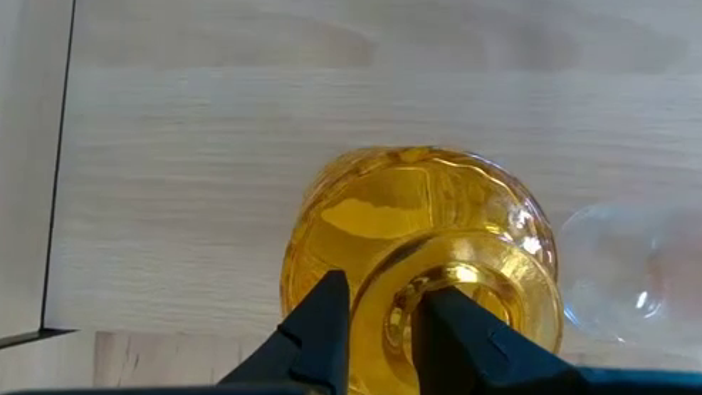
Operator: Distance from camera to point 620,197: does it exceed 10 cm? Answer yes or no.
Robot: Yes.
Operator: Let me know the depth of point 3,107. In centimeters, please.
Robot: 26.5
Operator: what is distance between point 620,197 and point 504,210
In centimeters, please.
Robot: 12.7
Operator: Find the distance between point 547,342 and the camera. In centimeters, please.
Robot: 10.5
Operator: Is the gap between the camera and point 467,117 smaller than 10 cm? Answer yes or no.
Robot: No.
Operator: Which of point 439,17 and point 504,210 is the camera farther from?
Robot: point 439,17
Operator: Estimate the distance between the camera and point 517,127. In centimeters, please.
Robot: 21.6
Operator: If you measured straight from point 3,107 to point 547,342 with a ruler, what would you get? In centimeters, please.
Robot: 30.8
